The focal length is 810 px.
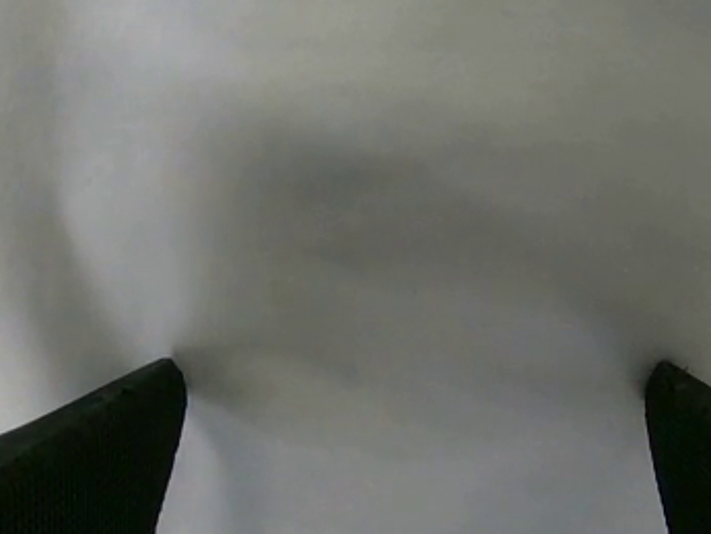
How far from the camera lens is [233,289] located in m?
0.15

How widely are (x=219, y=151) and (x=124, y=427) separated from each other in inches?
1.80

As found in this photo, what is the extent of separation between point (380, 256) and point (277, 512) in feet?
0.21

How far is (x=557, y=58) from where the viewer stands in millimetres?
120

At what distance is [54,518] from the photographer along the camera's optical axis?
0.10 metres

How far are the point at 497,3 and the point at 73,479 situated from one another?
0.09 m

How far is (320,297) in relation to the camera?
14.5cm

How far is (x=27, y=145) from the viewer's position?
5.49 inches

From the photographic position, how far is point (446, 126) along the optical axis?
5.03 inches

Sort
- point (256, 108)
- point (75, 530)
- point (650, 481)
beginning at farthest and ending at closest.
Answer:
point (650, 481), point (256, 108), point (75, 530)

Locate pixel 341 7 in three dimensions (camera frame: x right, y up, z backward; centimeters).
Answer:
(-0.2, 3.9, -12.2)

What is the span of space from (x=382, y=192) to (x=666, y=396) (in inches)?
2.28

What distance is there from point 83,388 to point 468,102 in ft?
0.30

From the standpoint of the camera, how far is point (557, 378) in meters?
0.15

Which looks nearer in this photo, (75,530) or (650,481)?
(75,530)

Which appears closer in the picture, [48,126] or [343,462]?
[48,126]

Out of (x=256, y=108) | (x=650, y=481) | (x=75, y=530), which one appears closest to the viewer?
(x=75, y=530)

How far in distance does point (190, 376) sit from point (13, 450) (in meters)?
0.06

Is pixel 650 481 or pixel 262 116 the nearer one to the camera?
pixel 262 116

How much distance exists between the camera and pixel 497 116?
0.413 feet

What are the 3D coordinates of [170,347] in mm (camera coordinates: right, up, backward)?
(-34, -15, -154)

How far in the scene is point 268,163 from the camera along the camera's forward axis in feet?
0.44

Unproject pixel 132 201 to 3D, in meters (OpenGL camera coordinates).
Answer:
(-0.037, 0.011, -0.141)
